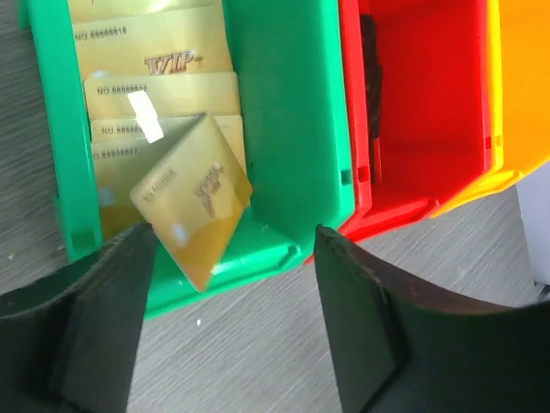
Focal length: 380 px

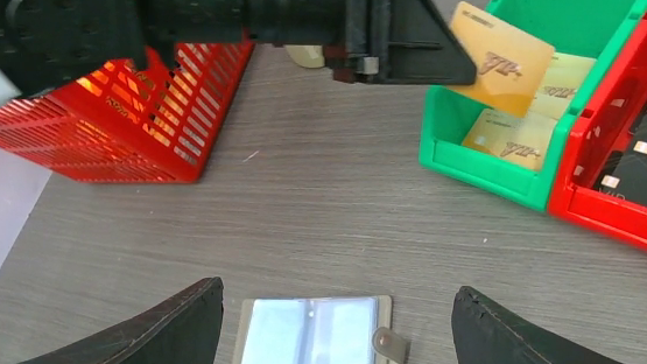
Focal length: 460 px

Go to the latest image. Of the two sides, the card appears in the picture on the right.
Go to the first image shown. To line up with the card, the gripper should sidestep left.
